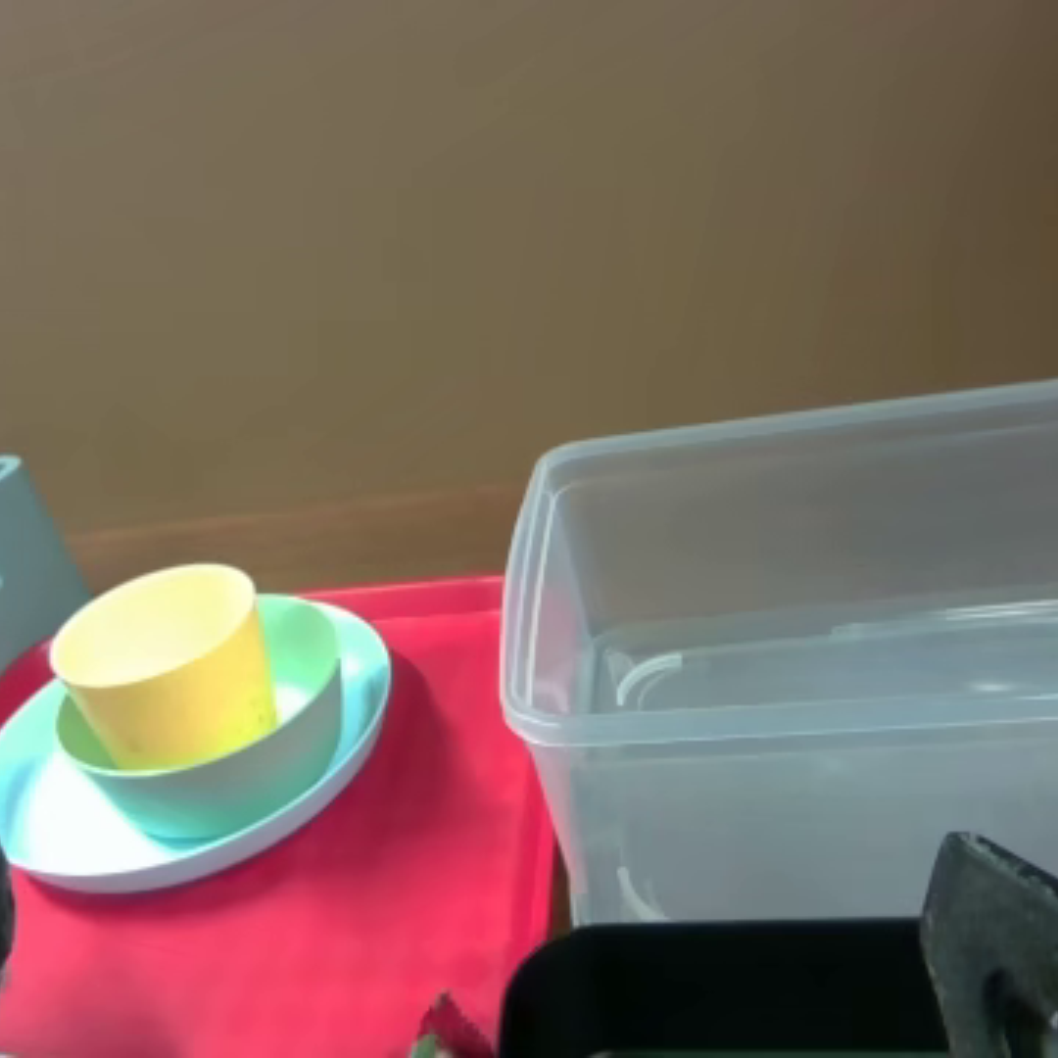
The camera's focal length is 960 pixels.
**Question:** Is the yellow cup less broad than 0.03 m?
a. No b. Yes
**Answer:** a. No

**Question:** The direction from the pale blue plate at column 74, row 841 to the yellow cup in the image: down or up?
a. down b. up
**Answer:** b. up

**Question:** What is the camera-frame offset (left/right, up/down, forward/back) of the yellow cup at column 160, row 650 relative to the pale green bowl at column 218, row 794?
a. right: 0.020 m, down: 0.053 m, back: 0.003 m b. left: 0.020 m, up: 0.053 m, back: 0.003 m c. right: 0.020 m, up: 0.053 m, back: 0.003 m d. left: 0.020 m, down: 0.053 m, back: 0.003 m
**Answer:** b. left: 0.020 m, up: 0.053 m, back: 0.003 m

